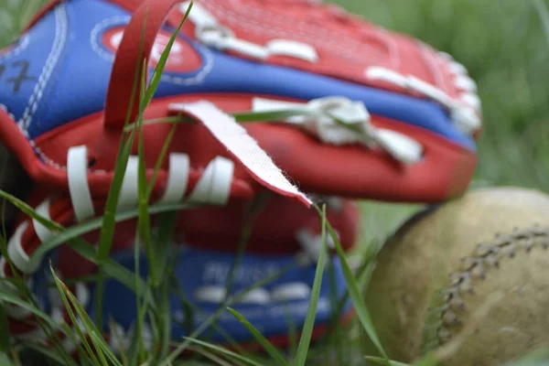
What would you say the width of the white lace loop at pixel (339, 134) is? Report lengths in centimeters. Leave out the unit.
1.4

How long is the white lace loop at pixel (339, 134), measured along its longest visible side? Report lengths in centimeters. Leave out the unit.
5.3

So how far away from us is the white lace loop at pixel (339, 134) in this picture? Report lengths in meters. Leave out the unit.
0.314

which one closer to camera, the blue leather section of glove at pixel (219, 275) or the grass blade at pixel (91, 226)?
grass blade

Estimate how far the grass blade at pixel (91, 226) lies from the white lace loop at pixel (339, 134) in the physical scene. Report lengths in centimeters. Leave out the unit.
8.0

